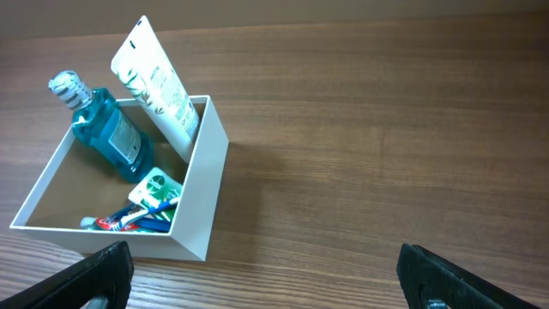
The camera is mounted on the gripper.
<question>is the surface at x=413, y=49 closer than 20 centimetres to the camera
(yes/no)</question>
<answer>no</answer>
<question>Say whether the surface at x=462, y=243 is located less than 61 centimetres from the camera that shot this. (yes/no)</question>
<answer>yes</answer>
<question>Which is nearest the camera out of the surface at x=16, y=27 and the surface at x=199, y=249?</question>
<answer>the surface at x=199, y=249</answer>
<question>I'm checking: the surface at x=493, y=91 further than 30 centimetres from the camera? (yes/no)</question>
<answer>yes</answer>
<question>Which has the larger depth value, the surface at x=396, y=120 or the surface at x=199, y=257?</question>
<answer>the surface at x=396, y=120</answer>
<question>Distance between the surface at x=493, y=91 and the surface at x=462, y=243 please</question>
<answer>26.5 centimetres</answer>
